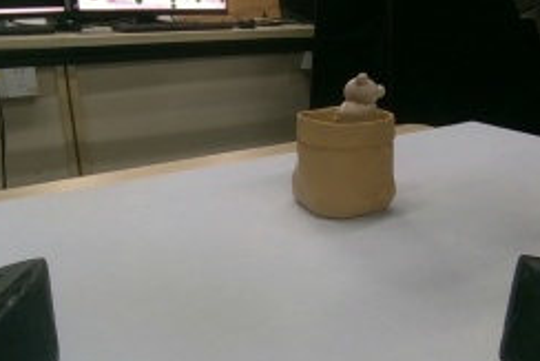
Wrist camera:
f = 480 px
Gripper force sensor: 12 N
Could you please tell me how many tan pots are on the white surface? Just one pot.
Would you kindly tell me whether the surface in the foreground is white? Yes, it is.
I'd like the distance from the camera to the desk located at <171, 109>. Looking through the camera, the desk located at <171, 109> is about 158.4 cm away.
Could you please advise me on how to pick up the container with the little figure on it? Please grip it gently by its sides and keep it upright, taking care not to knock the figure at the top.
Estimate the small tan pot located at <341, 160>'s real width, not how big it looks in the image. For the small tan pot located at <341, 160>, the width is 7.3 cm.
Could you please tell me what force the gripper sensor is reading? The gripper force sensor is reading 12 N.
